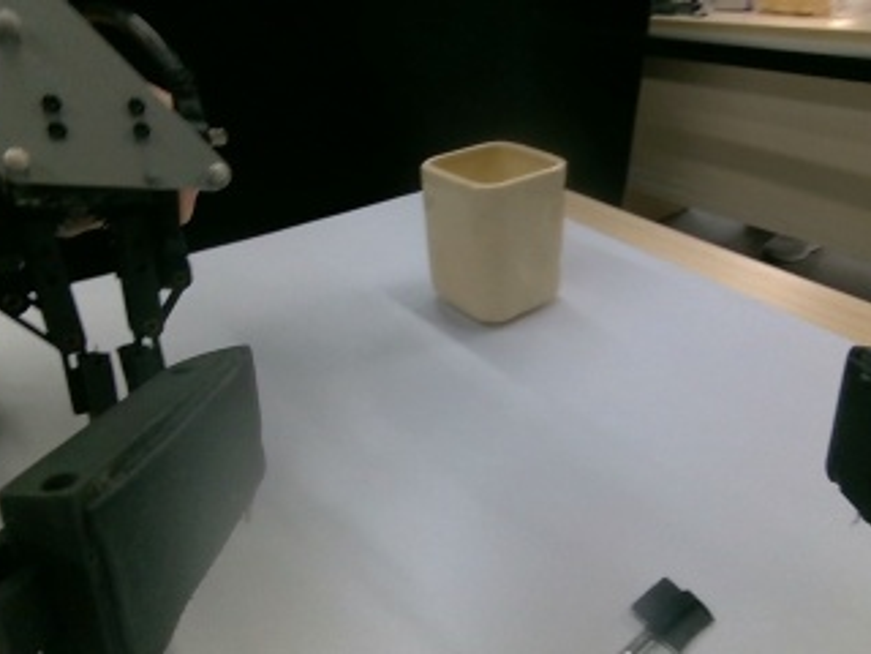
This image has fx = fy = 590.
To fit around the beige cup, the fingers should spread 10 centimeters.
Taking its longest dimension, the beige cup measures about 14 centimeters.
